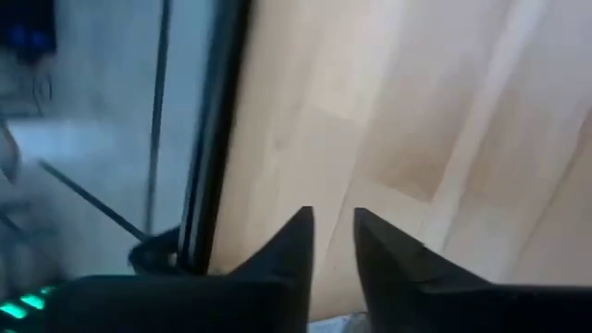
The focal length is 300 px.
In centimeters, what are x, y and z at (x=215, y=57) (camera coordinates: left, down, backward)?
(5.6, -7.5, -20.0)

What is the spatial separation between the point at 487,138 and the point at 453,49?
0.152 ft

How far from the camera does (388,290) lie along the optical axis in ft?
0.230

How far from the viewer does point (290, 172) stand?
204mm

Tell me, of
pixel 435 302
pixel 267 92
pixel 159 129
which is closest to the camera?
pixel 435 302

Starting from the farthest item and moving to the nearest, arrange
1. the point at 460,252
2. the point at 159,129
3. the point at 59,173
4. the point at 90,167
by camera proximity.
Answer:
the point at 59,173 > the point at 90,167 > the point at 159,129 > the point at 460,252

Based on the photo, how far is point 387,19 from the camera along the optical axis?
158mm

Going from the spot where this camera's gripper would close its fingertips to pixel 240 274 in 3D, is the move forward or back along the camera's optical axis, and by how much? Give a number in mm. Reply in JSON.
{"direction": "back", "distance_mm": 48}

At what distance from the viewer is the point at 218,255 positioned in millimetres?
253

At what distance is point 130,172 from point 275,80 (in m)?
1.892

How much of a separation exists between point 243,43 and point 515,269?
0.207 meters

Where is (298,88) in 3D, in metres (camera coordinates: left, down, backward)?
(0.000, -0.052, -0.191)

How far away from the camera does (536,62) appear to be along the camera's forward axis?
0.427ft

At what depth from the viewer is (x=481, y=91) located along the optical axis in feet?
0.465

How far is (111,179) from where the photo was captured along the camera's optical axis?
1.923 m

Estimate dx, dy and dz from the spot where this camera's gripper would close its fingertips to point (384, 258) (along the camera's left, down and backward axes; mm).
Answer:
(-10, 2, 38)

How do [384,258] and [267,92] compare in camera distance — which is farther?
[267,92]

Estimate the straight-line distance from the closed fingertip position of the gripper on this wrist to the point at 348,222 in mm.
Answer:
82

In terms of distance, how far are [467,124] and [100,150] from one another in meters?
2.273

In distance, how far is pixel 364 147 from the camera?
175 millimetres

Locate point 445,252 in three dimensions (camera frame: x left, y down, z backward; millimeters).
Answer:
(-79, 45, -161)

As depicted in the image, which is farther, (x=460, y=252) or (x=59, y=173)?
(x=59, y=173)

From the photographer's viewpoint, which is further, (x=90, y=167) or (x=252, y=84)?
(x=90, y=167)

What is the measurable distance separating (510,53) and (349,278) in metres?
0.151

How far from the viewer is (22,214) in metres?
2.619

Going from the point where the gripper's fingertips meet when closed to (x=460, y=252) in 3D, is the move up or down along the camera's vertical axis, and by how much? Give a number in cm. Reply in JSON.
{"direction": "down", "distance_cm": 2.5}

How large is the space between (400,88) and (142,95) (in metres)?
1.775
